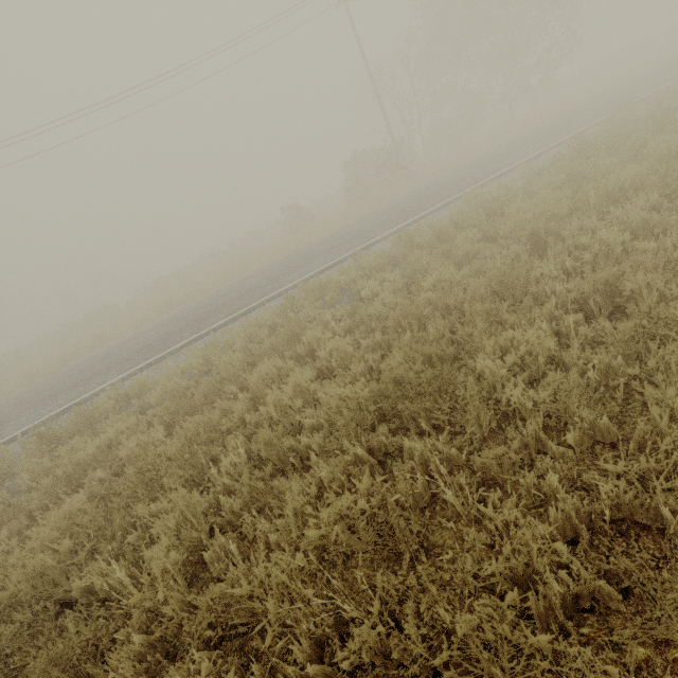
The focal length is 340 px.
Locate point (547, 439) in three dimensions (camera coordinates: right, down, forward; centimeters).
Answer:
(164, 79, 268)

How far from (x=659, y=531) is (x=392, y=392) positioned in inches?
83.9

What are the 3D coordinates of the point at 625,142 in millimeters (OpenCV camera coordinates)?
(7297, -5004, 8633)

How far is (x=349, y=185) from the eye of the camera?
2472 centimetres

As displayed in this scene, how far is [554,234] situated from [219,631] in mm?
6842

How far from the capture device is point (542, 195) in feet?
24.1

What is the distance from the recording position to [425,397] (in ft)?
11.1

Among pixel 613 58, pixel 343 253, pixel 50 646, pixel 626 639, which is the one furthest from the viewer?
pixel 613 58

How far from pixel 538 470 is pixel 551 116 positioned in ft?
93.6

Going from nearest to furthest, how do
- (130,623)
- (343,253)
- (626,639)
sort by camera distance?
1. (626,639)
2. (130,623)
3. (343,253)

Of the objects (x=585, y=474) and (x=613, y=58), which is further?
(x=613, y=58)

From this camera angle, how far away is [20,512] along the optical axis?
5117mm

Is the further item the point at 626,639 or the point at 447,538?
the point at 447,538

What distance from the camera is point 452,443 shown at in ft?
10.9

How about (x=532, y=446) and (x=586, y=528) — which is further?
(x=532, y=446)

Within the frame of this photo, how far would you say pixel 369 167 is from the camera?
2445cm

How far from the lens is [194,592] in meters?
2.80

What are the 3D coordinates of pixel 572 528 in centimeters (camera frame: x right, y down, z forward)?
(153, 124, 222)

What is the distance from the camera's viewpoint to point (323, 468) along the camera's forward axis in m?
3.30

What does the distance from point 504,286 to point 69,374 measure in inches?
603

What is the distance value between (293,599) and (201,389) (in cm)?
407
